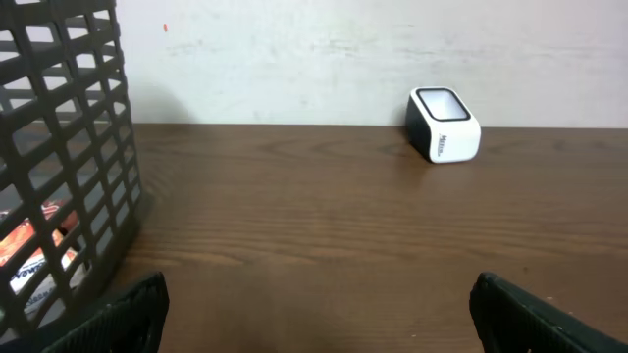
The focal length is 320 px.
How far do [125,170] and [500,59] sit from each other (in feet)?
2.020

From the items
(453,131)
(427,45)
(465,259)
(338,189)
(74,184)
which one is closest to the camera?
(74,184)

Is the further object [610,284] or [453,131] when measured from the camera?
[453,131]

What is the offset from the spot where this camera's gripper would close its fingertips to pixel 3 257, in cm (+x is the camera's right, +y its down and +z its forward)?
(-16.9, 1.0, 7.7)

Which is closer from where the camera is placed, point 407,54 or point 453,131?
point 453,131

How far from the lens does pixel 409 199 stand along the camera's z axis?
1.366ft

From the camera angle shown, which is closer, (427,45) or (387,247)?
(387,247)

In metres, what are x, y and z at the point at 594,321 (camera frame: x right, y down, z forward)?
(0.241, 0.125, 0.273)

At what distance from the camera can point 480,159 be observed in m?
0.517

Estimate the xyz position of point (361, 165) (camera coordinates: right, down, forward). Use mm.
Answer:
(69, -18, 487)

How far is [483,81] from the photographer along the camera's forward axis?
23.21 inches

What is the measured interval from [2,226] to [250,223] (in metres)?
0.225

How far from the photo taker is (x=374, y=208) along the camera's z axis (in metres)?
0.397

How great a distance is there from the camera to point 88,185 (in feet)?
0.769

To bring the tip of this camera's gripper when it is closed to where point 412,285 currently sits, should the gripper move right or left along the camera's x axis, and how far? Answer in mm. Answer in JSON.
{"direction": "right", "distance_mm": 92}

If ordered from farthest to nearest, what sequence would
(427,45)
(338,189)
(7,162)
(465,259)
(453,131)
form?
1. (427,45)
2. (453,131)
3. (338,189)
4. (465,259)
5. (7,162)

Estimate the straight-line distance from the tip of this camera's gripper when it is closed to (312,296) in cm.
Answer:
20.4

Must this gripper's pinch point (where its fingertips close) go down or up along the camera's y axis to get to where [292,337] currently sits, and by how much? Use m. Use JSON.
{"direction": "down", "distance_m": 0.094}

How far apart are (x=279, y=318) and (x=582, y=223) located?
381 mm

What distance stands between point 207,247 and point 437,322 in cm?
22.9

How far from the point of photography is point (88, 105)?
22.8 cm

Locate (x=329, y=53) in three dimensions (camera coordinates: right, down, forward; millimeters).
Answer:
(22, -213, 549)

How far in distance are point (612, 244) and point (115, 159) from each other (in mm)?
522

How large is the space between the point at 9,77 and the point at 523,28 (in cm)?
67.5

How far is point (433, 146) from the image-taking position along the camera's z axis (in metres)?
0.481

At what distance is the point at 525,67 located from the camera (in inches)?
22.85

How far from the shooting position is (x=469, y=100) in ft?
1.993
